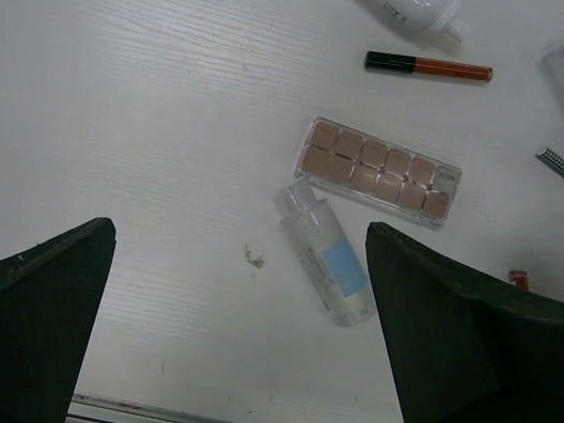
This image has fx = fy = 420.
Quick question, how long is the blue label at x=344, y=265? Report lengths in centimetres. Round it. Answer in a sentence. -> I'd say 4 cm.
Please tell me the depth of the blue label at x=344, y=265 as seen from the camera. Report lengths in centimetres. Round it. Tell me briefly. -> 31 cm.
